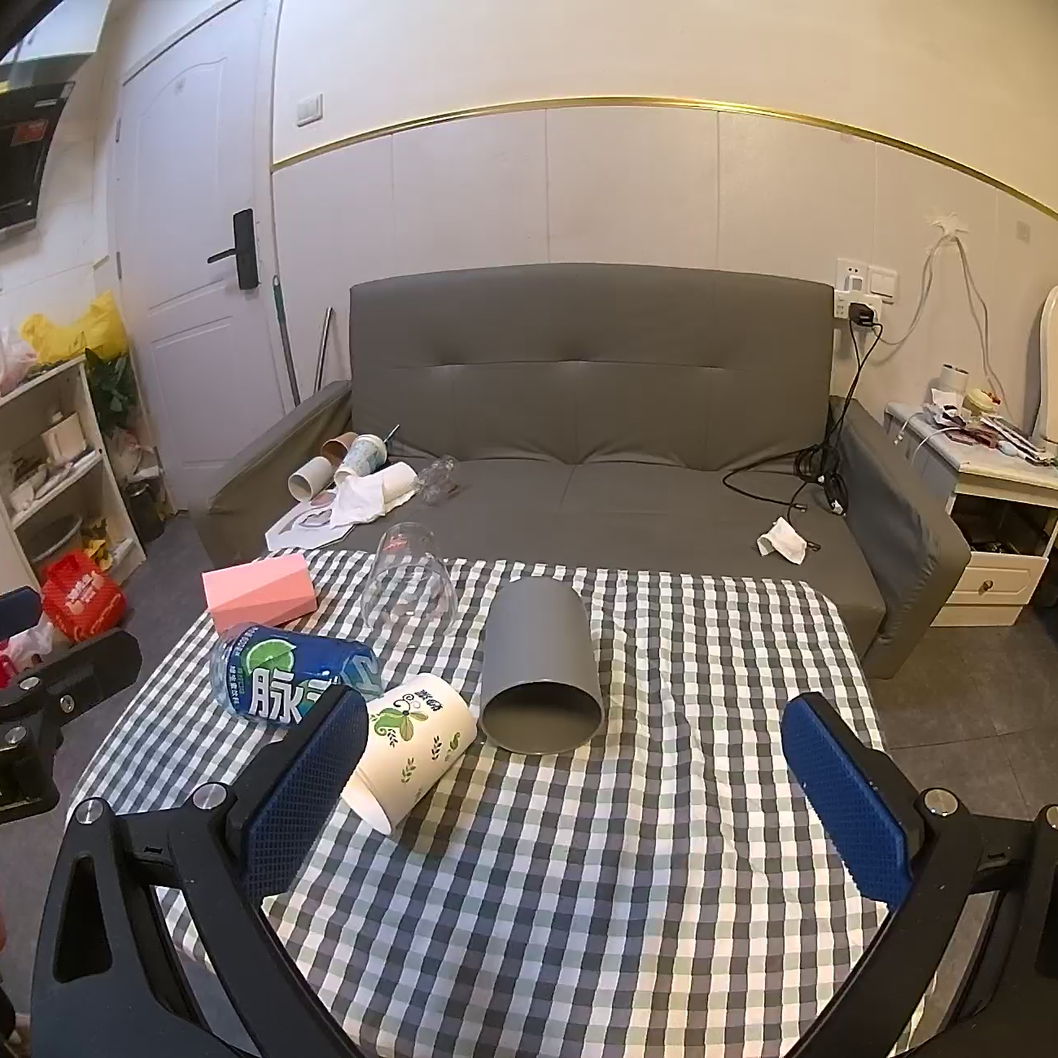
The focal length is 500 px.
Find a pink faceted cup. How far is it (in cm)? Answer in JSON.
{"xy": [259, 595], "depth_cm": 34.7}
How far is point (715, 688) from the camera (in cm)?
32.9
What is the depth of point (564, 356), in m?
1.045
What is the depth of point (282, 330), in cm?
103.4
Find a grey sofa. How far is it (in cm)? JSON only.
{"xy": [593, 422], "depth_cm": 108.6}
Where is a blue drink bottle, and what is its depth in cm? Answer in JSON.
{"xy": [287, 666], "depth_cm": 25.9}
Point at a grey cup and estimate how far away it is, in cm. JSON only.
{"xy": [542, 666], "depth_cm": 26.2}
